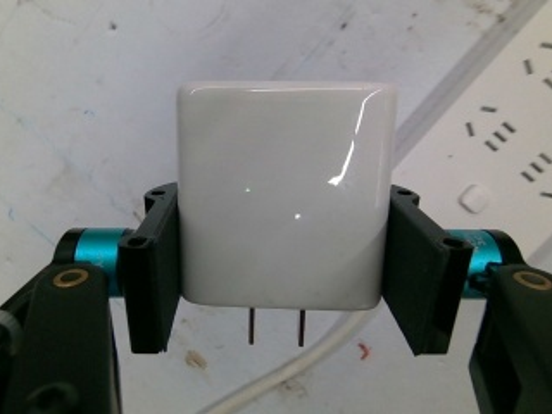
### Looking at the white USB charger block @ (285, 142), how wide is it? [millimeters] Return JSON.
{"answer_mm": 49}

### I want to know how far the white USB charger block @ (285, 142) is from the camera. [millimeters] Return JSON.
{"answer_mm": 86}

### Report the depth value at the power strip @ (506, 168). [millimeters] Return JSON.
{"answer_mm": 199}

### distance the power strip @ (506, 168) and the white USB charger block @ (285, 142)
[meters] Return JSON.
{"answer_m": 0.173}

